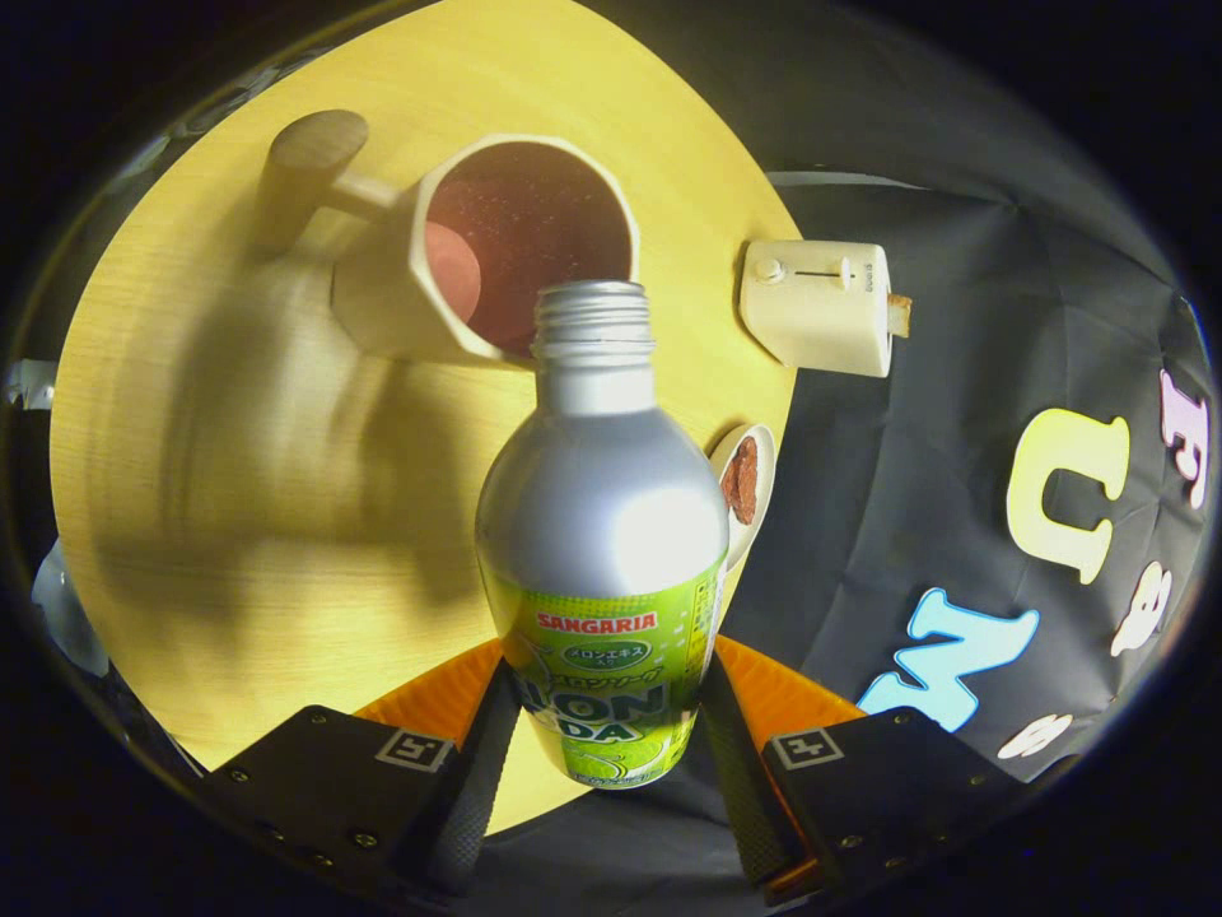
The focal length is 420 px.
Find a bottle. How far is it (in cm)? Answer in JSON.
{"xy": [601, 535], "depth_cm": 8.1}
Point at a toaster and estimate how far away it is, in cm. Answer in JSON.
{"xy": [820, 306], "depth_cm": 37.9}
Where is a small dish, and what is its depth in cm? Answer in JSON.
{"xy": [745, 482], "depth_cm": 51.1}
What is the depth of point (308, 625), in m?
0.201
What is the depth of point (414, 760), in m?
0.060
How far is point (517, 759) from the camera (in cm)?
35.7
